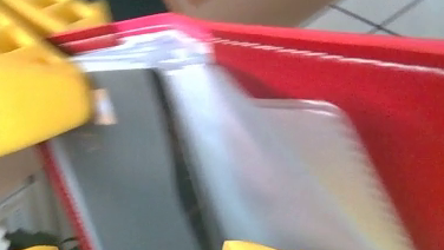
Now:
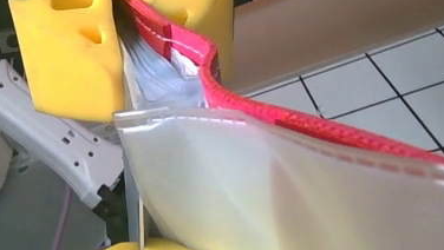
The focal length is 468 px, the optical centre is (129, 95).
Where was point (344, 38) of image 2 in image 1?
hidden
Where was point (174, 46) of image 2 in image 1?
moved
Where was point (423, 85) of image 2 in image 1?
hidden
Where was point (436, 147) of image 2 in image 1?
hidden
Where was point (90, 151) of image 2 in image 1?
out of view
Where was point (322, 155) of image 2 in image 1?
moved
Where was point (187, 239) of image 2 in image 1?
moved
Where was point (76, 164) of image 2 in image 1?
out of view
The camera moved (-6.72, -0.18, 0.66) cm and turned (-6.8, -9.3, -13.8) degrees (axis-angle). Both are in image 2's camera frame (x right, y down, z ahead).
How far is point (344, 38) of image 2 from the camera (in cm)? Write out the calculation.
Match in image 1: hidden, so can't triangulate
Estimated depth ≈ 74.2 cm
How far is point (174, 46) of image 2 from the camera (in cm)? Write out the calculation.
Match in image 1: it moved, so can't triangulate
Estimated depth ≈ 9.2 cm
